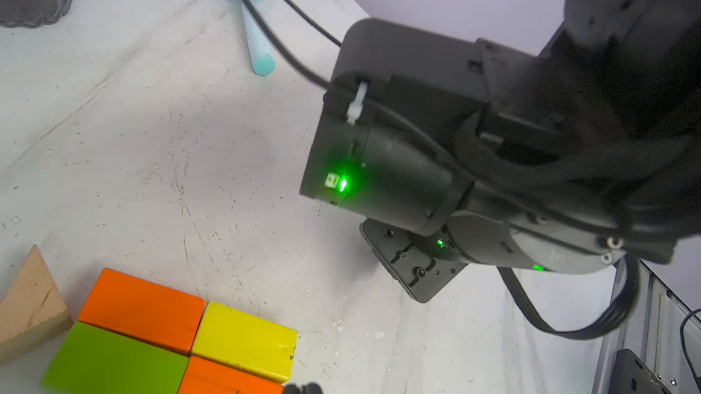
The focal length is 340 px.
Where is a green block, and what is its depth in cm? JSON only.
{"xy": [109, 372], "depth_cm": 16.9}
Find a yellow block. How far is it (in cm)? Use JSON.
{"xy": [240, 340], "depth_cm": 20.2}
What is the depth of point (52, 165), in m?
0.241
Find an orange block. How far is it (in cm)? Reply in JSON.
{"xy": [129, 305], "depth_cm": 18.9}
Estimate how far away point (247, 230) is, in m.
0.278
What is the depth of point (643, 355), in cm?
41.1
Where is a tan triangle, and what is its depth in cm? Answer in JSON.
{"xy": [32, 315], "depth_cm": 16.9}
